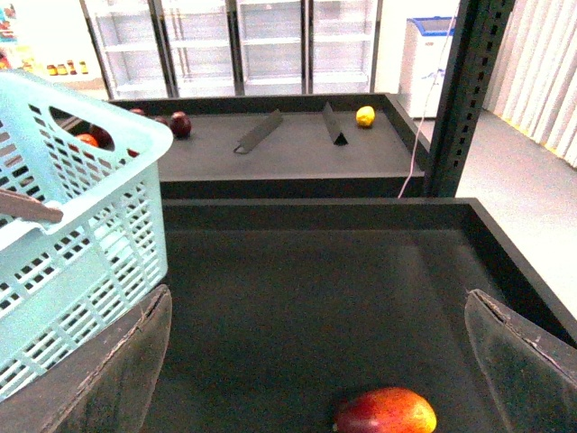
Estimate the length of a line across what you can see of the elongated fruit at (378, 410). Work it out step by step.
True size ≈ 11.1 cm
Edges: (340, 410), (433, 410)
Size in the image = 433 - 340 = 93 px
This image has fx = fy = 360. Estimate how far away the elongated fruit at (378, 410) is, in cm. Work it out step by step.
Depth = focal length * true size / size in the image = 360 * 11.1 / 93 = 43.0 cm
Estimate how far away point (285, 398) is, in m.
0.480
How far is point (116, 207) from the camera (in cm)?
32.3
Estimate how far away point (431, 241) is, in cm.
77.0
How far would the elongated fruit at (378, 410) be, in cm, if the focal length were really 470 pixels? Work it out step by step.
Depth = focal length * true size / size in the image = 470 * 11.1 / 93 = 56.1 cm
